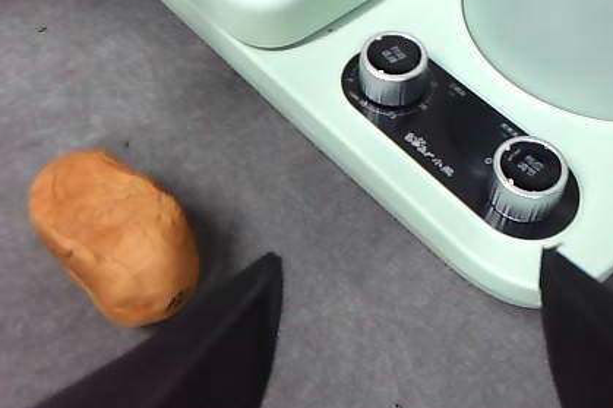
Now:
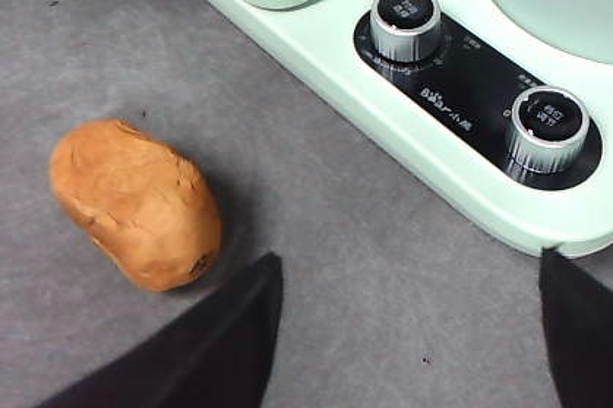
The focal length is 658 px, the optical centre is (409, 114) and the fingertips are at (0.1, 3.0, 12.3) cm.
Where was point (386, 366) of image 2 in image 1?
out of view
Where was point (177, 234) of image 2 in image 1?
[154, 270]
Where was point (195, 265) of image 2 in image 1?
[171, 301]
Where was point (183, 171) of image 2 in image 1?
[165, 206]
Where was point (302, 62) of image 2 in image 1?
[288, 100]
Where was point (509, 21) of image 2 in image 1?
[494, 70]
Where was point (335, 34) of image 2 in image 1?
[323, 75]
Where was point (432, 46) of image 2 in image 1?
[418, 91]
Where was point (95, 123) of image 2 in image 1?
[79, 154]
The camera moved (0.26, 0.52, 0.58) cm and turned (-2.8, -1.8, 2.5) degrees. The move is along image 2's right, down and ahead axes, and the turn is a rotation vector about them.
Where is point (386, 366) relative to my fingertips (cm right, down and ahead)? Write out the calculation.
Same point in image 1: out of view, so can't triangulate
Depth ~ 28.6 cm
Right of the camera = (x - centre x) * depth / focal length = (386 - 409) * 28.6 / 658 = -1.0 cm
Down from the camera = (y - centre y) * depth / focal length = (366 - 114) * 28.6 / 658 = 11.0 cm
Offset = (right, down, depth) - fingertips = (-1.0, 11.0, 28.6) - (0.1, 3.0, 12.3) = (-1.1, 8.0, 16.3) cm
Between the fingers? no
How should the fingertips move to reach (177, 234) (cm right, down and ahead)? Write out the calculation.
Same point in image 1: (154, 270)
Lens distortion: small, but the point shifts too little to triangulate reliably
Depth ~ 27.7 cm
Right of the camera = (x - centre x) * depth / focal length = (177 - 409) * 27.7 / 658 = -9.8 cm
Down from the camera = (y - centre y) * depth / focal length = (234 - 114) * 27.7 / 658 = 5.1 cm
Offset = (right, down, depth) - fingertips = (-9.8, 5.1, 27.7) - (0.1, 3.0, 12.3) = (-9.9, 2.1, 15.4) cm
Between the fingers? no
